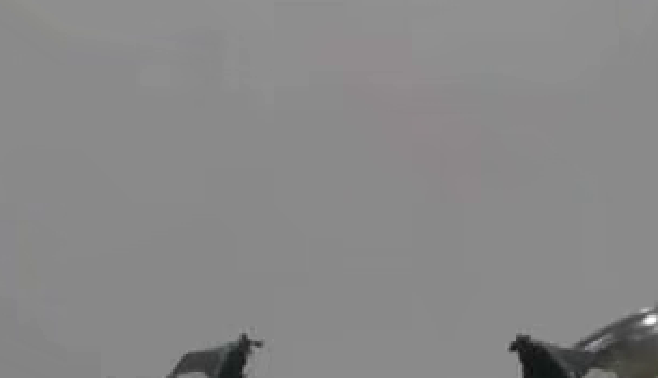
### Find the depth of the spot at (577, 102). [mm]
753 millimeters

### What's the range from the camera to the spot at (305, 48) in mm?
715 millimeters

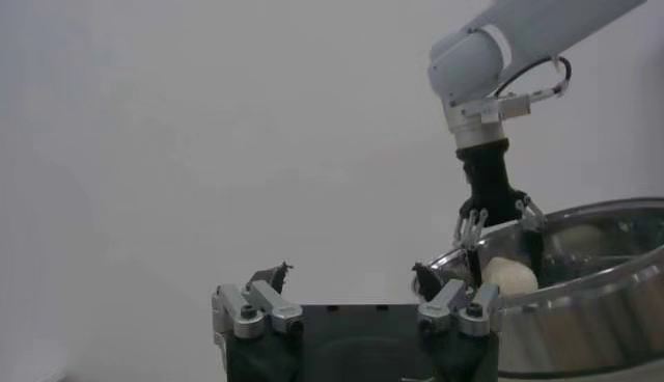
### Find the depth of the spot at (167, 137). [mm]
666 millimeters

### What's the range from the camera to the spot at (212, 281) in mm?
673 millimeters

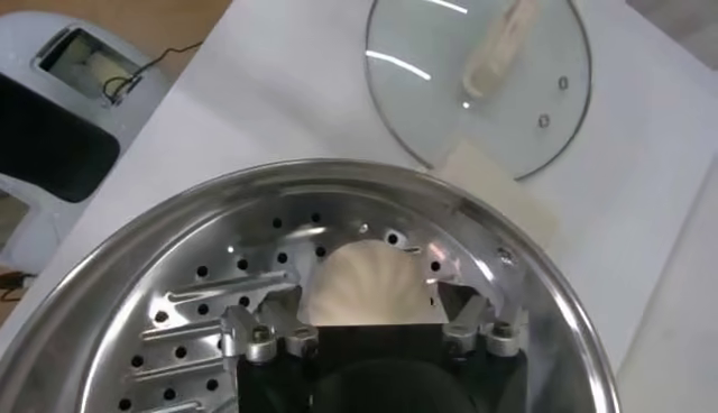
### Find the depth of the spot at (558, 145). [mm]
444 millimeters

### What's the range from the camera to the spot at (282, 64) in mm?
396 millimeters

